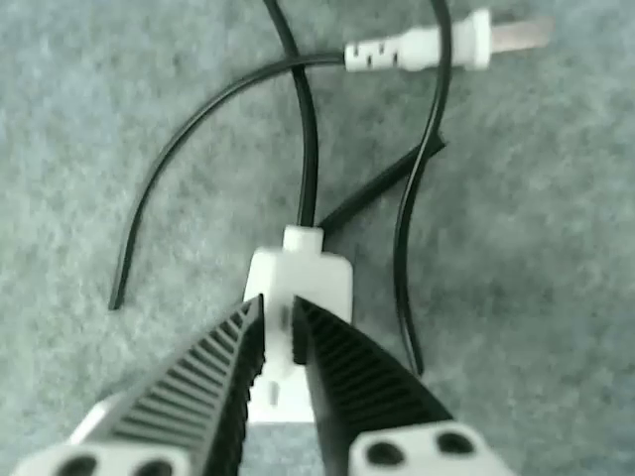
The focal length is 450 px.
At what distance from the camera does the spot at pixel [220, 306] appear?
15.5 centimeters

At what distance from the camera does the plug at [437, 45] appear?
12.7 centimeters

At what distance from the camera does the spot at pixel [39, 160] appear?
16.8 centimeters

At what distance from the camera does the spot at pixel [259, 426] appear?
15.3 centimeters

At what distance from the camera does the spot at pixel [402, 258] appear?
13.7 centimeters

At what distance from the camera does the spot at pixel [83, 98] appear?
16.3 centimeters

